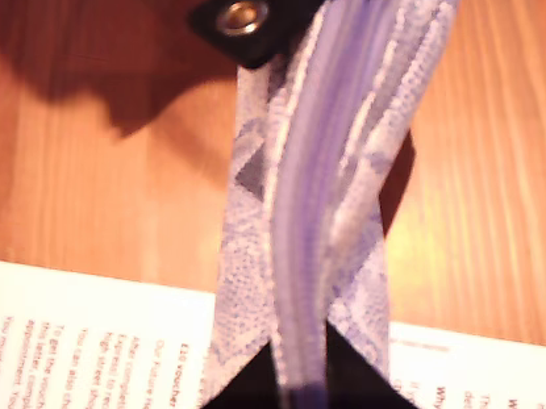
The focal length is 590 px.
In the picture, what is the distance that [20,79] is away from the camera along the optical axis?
0.22 m

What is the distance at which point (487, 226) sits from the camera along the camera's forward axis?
0.19m

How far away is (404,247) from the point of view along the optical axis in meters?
0.19

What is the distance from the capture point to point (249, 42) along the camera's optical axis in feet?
0.34

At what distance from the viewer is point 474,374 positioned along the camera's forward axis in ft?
0.60

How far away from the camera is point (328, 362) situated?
109mm

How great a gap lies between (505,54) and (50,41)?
0.540 ft

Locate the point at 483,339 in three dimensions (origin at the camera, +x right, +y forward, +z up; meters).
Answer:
(0.066, 0.185, -0.042)

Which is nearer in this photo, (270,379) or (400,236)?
(270,379)

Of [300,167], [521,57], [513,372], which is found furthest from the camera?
[521,57]

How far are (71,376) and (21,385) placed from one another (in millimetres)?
17

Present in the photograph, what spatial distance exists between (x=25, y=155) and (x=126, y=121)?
1.49 inches

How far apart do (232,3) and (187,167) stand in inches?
4.11

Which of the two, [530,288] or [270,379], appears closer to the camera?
[270,379]

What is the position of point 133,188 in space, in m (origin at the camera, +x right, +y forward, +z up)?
(-0.048, 0.208, 0.005)

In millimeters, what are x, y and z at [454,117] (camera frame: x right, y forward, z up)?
(62, 203, 30)

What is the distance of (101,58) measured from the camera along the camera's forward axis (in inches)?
8.69

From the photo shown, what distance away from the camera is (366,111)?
10.8cm

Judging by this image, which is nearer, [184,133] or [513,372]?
[513,372]

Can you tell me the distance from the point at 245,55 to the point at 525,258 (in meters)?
0.13

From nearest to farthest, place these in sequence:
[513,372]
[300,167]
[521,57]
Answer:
[300,167]
[513,372]
[521,57]

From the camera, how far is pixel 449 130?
0.662ft

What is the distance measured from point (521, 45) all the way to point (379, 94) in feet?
0.41
